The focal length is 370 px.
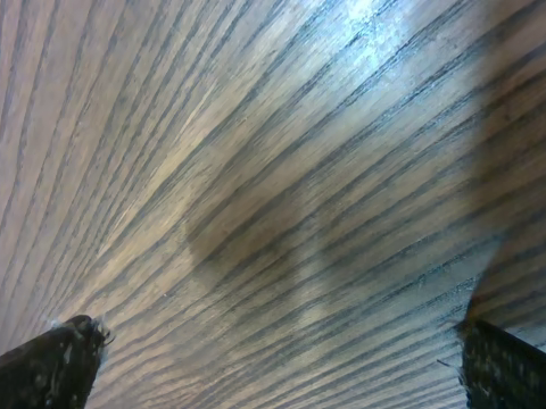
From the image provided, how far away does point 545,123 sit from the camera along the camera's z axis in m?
0.072

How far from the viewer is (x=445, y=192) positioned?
86mm

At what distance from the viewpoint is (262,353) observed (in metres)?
0.137

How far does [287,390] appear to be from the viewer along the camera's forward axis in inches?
5.51

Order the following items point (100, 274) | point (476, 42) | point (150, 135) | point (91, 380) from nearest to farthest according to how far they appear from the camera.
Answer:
point (476, 42)
point (91, 380)
point (150, 135)
point (100, 274)

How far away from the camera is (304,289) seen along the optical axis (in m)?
0.116

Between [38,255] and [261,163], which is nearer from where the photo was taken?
[261,163]

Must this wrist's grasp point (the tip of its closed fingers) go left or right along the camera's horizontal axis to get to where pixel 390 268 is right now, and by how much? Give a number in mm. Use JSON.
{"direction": "right", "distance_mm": 29}

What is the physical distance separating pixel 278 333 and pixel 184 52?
9.5 centimetres

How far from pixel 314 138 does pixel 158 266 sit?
82 millimetres

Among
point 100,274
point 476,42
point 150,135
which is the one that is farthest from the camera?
point 100,274

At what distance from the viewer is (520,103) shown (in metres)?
0.073

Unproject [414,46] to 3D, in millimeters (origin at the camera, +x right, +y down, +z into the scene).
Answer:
(30, -34, 77)

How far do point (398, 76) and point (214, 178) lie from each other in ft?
0.196

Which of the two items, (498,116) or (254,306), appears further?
(254,306)

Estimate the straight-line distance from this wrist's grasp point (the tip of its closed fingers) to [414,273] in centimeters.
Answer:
3.8

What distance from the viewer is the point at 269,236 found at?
0.372ft

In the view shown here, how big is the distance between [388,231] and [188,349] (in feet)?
0.338

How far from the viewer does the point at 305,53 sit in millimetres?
87

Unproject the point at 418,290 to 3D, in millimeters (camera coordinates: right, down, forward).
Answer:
(40, 24, 100)

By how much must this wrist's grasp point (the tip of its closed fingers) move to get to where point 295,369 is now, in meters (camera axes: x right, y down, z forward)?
(0.005, 0.026, 0.038)

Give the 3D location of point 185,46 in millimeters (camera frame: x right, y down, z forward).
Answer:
(-23, -42, 99)

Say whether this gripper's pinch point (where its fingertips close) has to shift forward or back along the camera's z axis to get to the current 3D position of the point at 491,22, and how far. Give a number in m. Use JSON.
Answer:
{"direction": "back", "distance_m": 0.025}

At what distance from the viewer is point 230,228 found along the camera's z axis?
11.8 cm

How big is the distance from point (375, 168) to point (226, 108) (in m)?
0.043

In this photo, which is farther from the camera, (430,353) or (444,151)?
(430,353)

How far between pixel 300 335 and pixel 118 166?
0.085 metres
